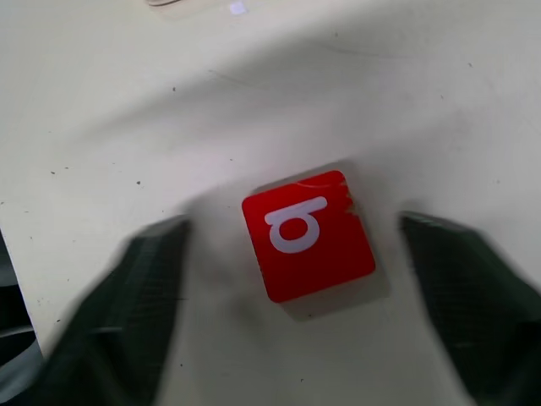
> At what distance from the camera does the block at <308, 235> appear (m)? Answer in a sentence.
The image puts the block at <308, 235> at a depth of 0.099 m.
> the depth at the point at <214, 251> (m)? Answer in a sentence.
Along the camera's viewing axis, the point at <214, 251> is 0.113 m out.
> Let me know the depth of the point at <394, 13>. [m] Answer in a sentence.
The point at <394, 13> is at a depth of 0.127 m.
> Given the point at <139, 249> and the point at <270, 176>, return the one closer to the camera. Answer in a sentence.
Out of the point at <139, 249> and the point at <270, 176>, closest to the camera is the point at <139, 249>.
